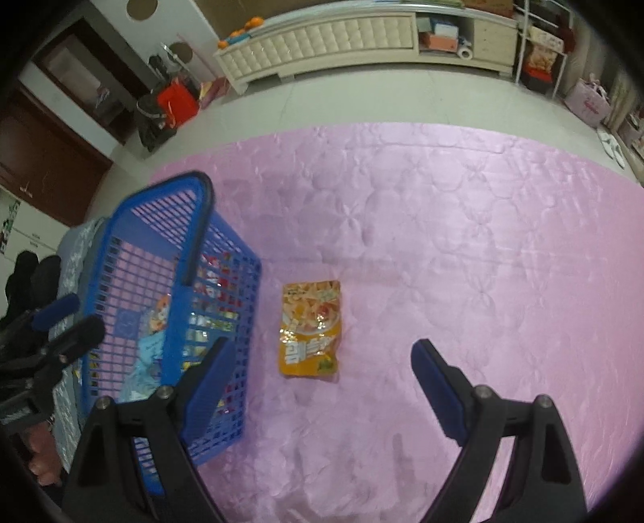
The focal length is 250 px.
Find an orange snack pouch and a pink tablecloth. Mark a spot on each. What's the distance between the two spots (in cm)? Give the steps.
Orange snack pouch: at (310, 328), depth: about 23.1 cm
Pink tablecloth: at (463, 241), depth: about 22.0 cm
Difference across the image: about 17.6 cm
Depth difference = 23.1 - 22.0 = 1.1 cm
Distance = sqrt(difference across the image^2 + depth difference^2) = sqrt(17.6^2 + 1.1^2) = 17.6 cm
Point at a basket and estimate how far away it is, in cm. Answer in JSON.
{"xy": [169, 249], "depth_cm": 27.6}
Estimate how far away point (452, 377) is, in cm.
7.5
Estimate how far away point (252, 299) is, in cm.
24.7
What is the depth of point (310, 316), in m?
0.235
